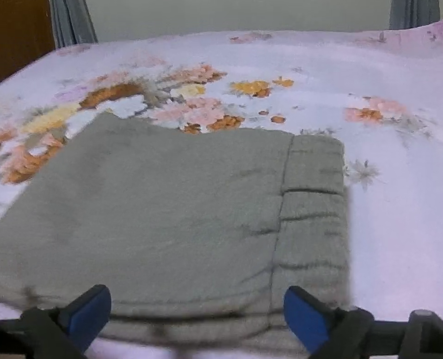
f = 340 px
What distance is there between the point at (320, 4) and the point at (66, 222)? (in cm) 178.0cm
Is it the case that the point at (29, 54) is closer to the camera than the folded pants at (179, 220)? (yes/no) no
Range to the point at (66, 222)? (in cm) 27.1cm
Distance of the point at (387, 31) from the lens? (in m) 0.939m
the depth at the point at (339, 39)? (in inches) 36.9in
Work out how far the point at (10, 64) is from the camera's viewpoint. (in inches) 78.6in
